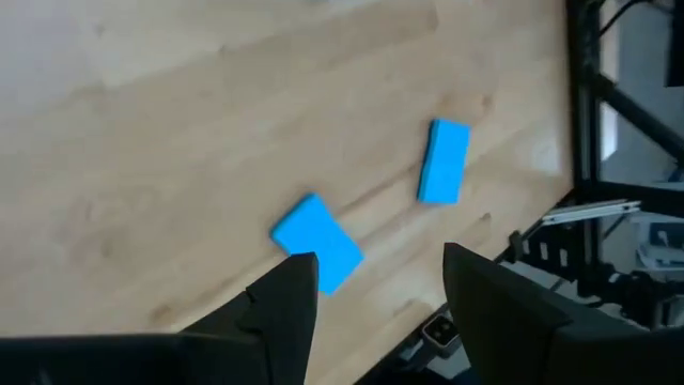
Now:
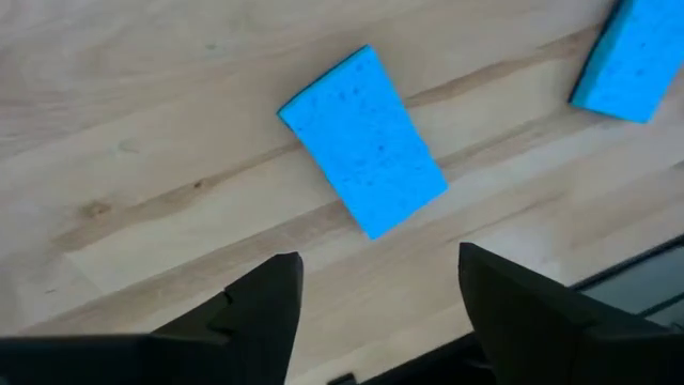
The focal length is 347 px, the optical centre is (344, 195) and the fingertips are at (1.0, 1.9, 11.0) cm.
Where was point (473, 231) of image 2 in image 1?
[382, 280]
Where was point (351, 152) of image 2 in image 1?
[312, 247]
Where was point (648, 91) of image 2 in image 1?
[451, 188]
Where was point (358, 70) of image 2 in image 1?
[310, 204]
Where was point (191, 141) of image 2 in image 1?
[219, 259]
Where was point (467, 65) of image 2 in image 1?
[361, 190]
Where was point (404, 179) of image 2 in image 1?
[341, 256]
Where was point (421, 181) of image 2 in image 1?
[350, 256]
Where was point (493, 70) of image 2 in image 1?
[375, 190]
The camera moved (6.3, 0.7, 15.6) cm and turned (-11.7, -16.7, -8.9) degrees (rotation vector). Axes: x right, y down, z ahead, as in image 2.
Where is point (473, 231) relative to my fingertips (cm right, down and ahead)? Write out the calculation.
Match in image 1: (382, 280)
Lens distortion: small
Without the rotation = (382, 280) rotated by (11.7, 16.7, 8.9) degrees = (479, 224)
Disparity in y = 224 − 231 = -7 px, too small to triangulate
Depth ≈ 26.8 cm
Right of the camera = (x − centre x) × depth ÷ focal length = (473 − 344) × 26.8 ÷ 347 = 10.0 cm
Down from the camera = (y − centre y) × depth ÷ focal length = (231 − 195) × 26.8 ÷ 347 = 2.8 cm
Offset = (right, down, depth) − fingertips = (10.0, 2.8, 26.8) − (1.0, 1.9, 11.0) = (9.0, 0.9, 15.8) cm
Between the fingers? no
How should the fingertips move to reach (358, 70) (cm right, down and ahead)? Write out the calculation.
Match in image 1: (310, 204)
Lens distortion: small
Without the rotation = (310, 204) rotated by (11.7, 16.7, 8.9) degrees = (417, 134)
Disparity in y = 134 − 70 = 64 px
Pixels from centre = 134 − 195 = -61 px
Depth = (focal length × move down − pixels from centre × move ahead) ÷ disparity = (347 × 0.7 − (-61) × 15.6) ÷ 64 = (242.9 − (-951.6)) ÷ 64 = 1194.5 ÷ 64 = 18.7 cm
Right of the camera = (x − centre x) × depth ÷ focal length = (358 − 344) × 18.7 ÷ 347 = 0.8 cm
Down from the camera = (y − centre y) × depth ÷ focal length = (70 − 195) × 18.7 ÷ 347 = -6.7 cm
Offset = (right, down, depth) − fingertips = (0.8, -6.7, 18.7) − (1.0, 1.9, 11.0) = (-0.2, -8.6, 7.7) cm
Between the fingers? no
